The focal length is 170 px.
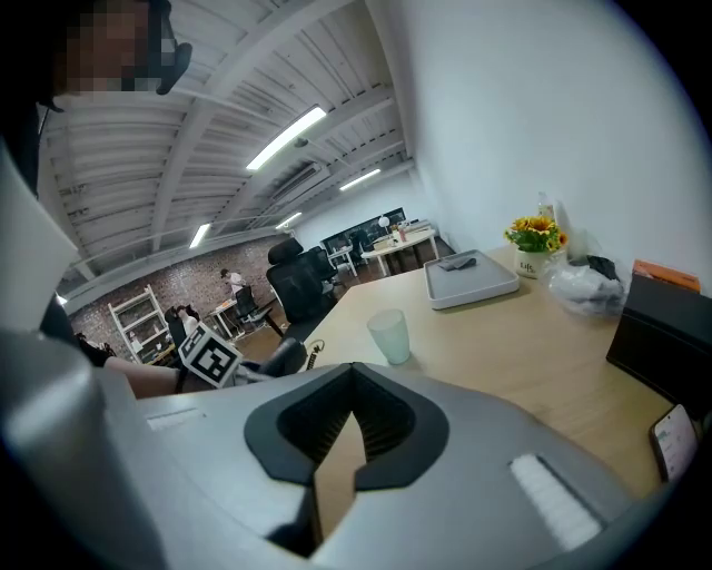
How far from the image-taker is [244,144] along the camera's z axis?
1.801 meters

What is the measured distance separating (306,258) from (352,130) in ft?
9.731

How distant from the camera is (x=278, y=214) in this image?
448.3cm

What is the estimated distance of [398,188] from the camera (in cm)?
423.5

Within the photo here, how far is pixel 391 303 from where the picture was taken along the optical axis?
23.76 inches

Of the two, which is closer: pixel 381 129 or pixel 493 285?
pixel 493 285

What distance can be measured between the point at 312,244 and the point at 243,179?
8.716 feet

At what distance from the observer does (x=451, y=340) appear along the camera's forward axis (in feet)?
1.050

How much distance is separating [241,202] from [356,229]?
307.8cm

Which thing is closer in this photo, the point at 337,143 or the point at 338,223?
the point at 337,143

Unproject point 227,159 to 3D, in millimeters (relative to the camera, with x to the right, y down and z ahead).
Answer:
(-1997, -1955, 1912)

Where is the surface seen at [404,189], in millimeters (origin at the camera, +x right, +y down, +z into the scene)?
(1406, -2602, 4211)

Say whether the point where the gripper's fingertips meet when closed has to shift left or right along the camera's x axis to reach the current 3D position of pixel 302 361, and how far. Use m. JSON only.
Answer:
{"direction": "left", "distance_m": 0.101}

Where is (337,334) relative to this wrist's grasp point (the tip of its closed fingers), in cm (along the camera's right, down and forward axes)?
(-4.7, 11.8, 43.8)

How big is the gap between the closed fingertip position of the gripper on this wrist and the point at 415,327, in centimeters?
35.7

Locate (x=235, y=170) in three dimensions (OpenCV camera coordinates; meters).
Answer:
(-2.107, -2.001, 2.281)

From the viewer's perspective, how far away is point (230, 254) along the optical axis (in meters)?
4.259

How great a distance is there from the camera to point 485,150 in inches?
26.72

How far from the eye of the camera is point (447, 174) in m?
1.628

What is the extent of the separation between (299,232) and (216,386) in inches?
212.91

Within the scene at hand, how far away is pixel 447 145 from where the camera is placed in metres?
1.210

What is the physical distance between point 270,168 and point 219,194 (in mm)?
1279

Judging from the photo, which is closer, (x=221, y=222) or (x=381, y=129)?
(x=381, y=129)

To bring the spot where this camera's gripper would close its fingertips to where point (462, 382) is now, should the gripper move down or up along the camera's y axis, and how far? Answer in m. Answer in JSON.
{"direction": "down", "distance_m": 0.108}

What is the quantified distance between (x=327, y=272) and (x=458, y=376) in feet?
9.214

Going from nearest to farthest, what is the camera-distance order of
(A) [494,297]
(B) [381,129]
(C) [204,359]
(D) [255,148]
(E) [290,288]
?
(C) [204,359] → (A) [494,297] → (E) [290,288] → (D) [255,148] → (B) [381,129]

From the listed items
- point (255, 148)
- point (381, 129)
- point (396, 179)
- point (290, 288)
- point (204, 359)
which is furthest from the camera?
point (396, 179)
